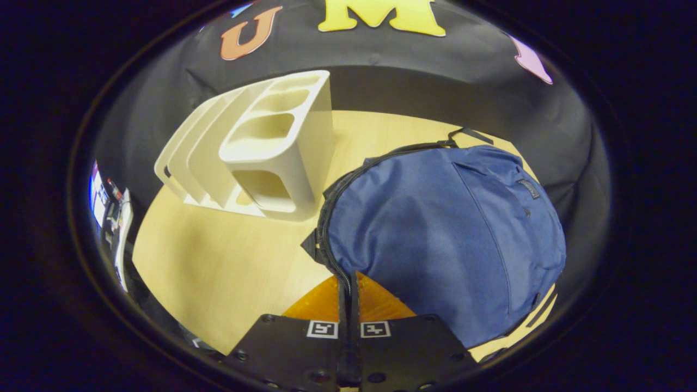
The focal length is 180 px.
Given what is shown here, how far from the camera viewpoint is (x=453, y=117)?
43.6 centimetres

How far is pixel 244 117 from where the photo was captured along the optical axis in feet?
0.63

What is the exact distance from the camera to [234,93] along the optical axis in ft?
0.94

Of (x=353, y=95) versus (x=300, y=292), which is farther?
(x=353, y=95)

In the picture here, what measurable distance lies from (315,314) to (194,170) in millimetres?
315

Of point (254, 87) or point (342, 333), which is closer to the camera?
point (342, 333)

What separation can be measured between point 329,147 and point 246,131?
0.616 ft

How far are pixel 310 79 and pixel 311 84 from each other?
0.038 ft

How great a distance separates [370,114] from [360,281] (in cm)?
61.3

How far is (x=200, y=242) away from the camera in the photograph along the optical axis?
0.31 meters

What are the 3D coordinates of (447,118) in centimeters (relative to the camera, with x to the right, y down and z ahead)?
(34.7, -35.9, 45.4)

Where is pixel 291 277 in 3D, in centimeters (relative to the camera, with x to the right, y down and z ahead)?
(-8.3, 11.3, 25.4)

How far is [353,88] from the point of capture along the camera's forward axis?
453mm

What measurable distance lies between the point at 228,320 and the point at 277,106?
0.45 m

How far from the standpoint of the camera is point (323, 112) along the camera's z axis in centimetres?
26.5

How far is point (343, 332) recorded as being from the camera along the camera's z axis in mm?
61

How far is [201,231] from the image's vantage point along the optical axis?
1.057ft

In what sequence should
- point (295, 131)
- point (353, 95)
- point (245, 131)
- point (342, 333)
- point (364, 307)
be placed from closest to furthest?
1. point (342, 333)
2. point (364, 307)
3. point (295, 131)
4. point (245, 131)
5. point (353, 95)

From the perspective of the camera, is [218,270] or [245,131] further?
[218,270]

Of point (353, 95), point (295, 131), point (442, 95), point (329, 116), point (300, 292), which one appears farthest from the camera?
point (353, 95)

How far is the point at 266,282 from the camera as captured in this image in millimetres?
250

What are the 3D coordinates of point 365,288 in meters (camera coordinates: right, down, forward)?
(0.014, 0.059, 0.113)

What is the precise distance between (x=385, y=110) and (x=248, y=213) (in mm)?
553
